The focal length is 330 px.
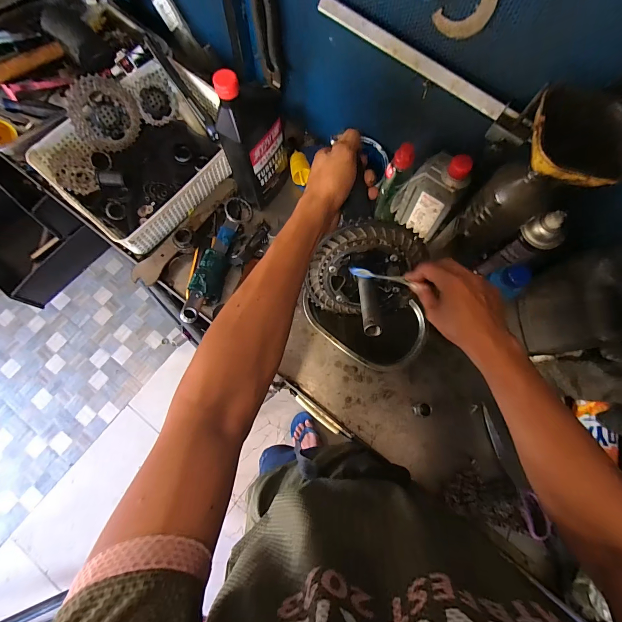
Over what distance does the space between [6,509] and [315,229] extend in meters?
1.704

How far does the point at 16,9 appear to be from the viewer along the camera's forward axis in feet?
2.010

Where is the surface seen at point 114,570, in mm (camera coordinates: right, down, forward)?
(-113, 150, 189)

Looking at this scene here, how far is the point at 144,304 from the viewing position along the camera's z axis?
4.758 ft

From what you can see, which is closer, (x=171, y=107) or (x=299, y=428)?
(x=171, y=107)

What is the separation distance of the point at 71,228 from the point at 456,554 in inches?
44.75

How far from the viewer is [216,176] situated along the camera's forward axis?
615mm

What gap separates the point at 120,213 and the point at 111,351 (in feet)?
3.214

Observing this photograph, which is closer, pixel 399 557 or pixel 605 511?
pixel 399 557

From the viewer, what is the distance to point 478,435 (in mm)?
538

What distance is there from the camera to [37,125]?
586mm

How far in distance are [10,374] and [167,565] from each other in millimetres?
1690

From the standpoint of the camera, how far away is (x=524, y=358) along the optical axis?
375 millimetres

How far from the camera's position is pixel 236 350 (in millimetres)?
294

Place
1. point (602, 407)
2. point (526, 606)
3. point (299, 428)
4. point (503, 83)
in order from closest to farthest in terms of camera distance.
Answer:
point (526, 606) < point (503, 83) < point (602, 407) < point (299, 428)

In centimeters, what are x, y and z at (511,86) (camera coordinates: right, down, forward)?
(22.9, -25.6, 37.2)

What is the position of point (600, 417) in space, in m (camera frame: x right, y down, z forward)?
(0.437, 0.161, 0.492)

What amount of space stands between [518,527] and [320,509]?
35.5 cm

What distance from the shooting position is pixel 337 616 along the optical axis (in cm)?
20.2

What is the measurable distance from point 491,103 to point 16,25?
2.731 feet

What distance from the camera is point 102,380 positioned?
1.380 metres

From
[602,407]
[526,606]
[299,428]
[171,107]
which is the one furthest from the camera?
[299,428]

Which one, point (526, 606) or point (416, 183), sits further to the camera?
point (416, 183)
